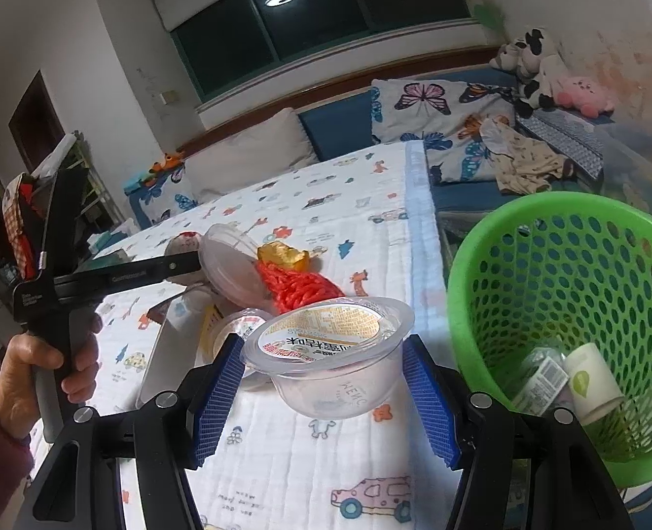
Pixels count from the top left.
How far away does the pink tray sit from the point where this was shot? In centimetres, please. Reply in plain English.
I don't see any pink tray in this image.
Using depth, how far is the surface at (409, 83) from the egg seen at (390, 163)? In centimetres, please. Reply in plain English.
No egg in view, so I can't say.
